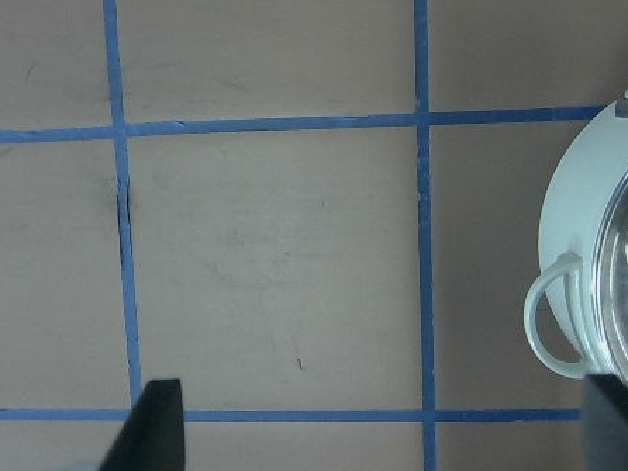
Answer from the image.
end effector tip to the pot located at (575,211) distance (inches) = 11
